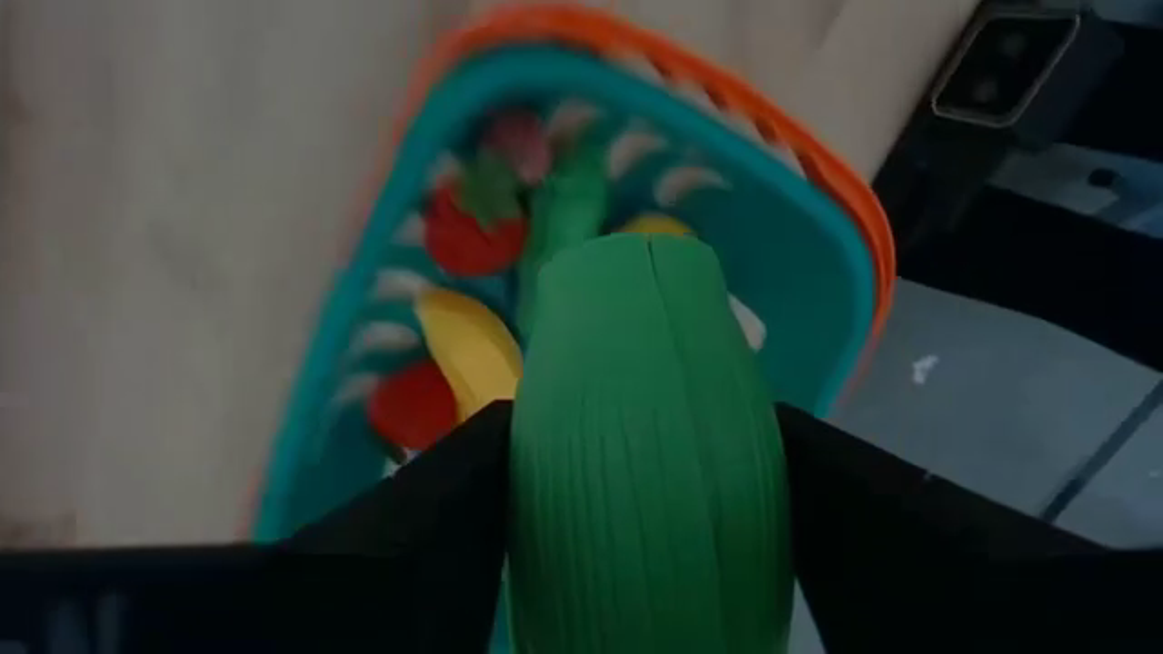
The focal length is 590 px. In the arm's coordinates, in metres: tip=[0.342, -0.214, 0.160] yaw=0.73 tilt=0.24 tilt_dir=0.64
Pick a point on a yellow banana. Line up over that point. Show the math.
Yellow banana: pixel (473, 346)
Spot straight below the gripper: (640, 435)
Offset right in the picture ≈ -0.025 m
Offset up in the picture ≈ -0.034 m (as if seen from straight overhead; perspective puts the point's pixel above the landing spot)
Picture right, in the arm's axes = (cos(yaw), sin(yaw)) = (cos(0.73), sin(0.73)) = (0.745, 0.667)
Picture up, in the arm's axes = (-sin(yaw), cos(yaw)) = (-0.667, 0.745)
Move = offset right · picture right + offset up · picture up = -0.025 · (0.745, 0.667) + (-0.034) · (-0.667, 0.745) = (0.004, -0.042) m
New position = tip + move = (0.342, -0.214) + (0.004, -0.042) = (0.346, -0.256) m
Length of the move = √(0.004² + (-0.042)²) = 0.042 m
Lined up before moving (within 0.02 m)? 0.042 ≥ 0.02, so no
